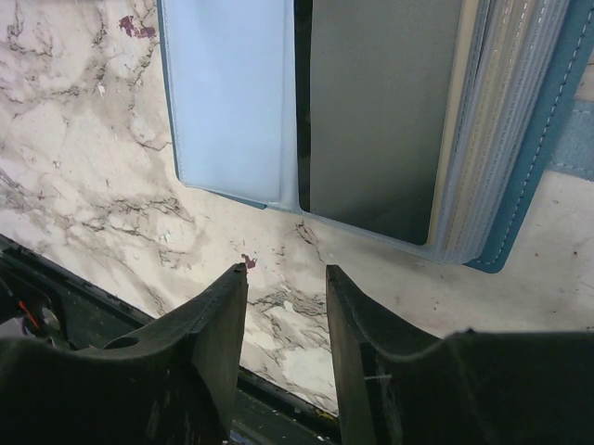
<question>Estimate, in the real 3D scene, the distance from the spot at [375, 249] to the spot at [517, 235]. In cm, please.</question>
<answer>Around 5.5 centimeters.</answer>
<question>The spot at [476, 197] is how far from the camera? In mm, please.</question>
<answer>Around 112 millimeters.</answer>
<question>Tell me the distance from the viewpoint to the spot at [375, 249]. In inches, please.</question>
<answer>Around 6.3 inches.</answer>
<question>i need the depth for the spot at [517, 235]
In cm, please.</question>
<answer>Around 12.8 centimeters.</answer>
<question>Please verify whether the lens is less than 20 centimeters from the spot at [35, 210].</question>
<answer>Nope.</answer>
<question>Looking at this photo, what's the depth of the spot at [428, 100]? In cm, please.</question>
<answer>Around 10.2 centimeters.</answer>
